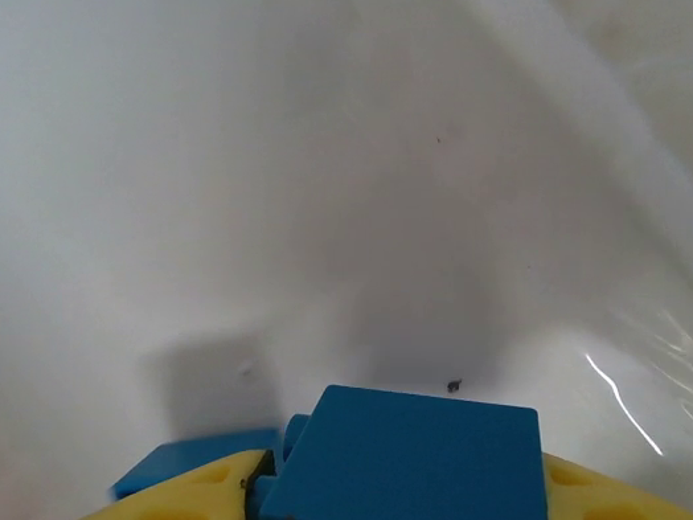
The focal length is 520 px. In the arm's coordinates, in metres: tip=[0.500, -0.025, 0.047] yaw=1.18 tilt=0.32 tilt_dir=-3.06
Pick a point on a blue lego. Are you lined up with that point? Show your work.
Blue lego: pixel (405, 487)
Where the gripper would land: (393, 484)
Gap right in the image ≈ 0.004 m
Gap up in the image ≈ 0.011 m
Image right, in the arm's axes = (cos(yaw), sin(yaw)) = (cos(1.18), sin(1.18)) = (0.381, 0.925)
Image up, in the arm's axes = (-sin(yaw), cos(yaw)) = (-0.925, 0.381)
Move = gap right × image right + gap up × image up = 0.004 × (0.381, 0.925) + 0.011 × (-0.925, 0.381) = (-0.009, 0.008) m
Target = tip + move = (0.500, -0.025) + (-0.009, 0.008) = (0.491, -0.017) m
Length of the move = √((-0.009)² + 0.008²) = 0.012 m
Lined up (within 0.02 m)? 0.012 < 0.02, so yes
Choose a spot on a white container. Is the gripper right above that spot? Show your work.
White container: pixel (364, 163)
Where the gripper would land: (393, 484)
Gap right in the image ≈ -0.011 m
Gap up in the image ≈ 0.058 m
Image right, in the arm's axes = (cos(yaw), sin(yaw)) = (cos(1.18), sin(1.18)) = (0.381, 0.925)
Image up, in the arm's axes = (-sin(yaw), cos(yaw)) = (-0.925, 0.381)
Move = gap right × image right + gap up × image up = -0.011 × (0.381, 0.925) + 0.058 × (-0.925, 0.381) = (-0.058, 0.012) m
Target = tip + move = (0.500, -0.025) + (-0.058, 0.012) = (0.442, -0.013) m
Length of the move = √((-0.058)² + 0.012²) = 0.059 m
Lined up (within 0.02 m)? 0.059 ≥ 0.02, so no
